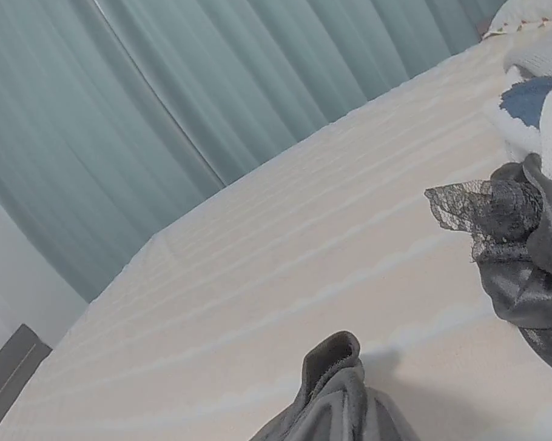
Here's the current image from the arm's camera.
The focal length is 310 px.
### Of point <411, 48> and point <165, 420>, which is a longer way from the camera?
point <411, 48>

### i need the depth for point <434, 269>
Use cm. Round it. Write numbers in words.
nineteen centimetres

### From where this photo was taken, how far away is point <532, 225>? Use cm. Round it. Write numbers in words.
eleven centimetres

